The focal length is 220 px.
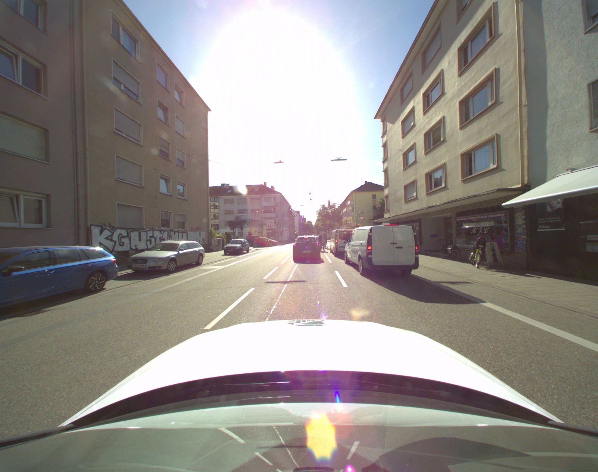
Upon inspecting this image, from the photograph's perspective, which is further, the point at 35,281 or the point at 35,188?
the point at 35,188

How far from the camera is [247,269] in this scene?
34.9 feet

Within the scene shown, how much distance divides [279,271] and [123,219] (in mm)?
10767

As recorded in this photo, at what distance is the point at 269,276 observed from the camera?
8.54 m

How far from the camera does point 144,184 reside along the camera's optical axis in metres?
15.2

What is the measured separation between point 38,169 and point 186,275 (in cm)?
737

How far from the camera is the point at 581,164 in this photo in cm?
653

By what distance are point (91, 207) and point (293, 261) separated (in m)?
10.8

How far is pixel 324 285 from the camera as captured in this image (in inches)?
266

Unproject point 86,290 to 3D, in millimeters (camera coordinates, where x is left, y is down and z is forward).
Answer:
(6759, 1729, 6992)

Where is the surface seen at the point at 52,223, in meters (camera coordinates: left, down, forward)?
(10.82, -0.47, 9.67)

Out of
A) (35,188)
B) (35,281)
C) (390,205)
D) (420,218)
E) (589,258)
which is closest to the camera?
(35,281)

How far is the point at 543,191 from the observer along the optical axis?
6.17 meters

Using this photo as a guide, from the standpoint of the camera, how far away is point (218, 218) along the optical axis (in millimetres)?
62216

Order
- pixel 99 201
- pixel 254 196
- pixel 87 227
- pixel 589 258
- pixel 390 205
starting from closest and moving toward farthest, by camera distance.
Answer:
pixel 589 258
pixel 87 227
pixel 99 201
pixel 390 205
pixel 254 196

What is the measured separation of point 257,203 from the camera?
187 ft

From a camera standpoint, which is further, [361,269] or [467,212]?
[467,212]

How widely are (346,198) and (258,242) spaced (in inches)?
1464

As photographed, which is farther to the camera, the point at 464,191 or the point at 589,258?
the point at 464,191

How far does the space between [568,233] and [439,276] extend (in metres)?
3.78

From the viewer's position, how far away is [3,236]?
8.11m

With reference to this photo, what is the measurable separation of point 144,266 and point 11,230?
4466 millimetres

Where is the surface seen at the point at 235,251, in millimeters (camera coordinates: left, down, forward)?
(6304, 1531, 20797)
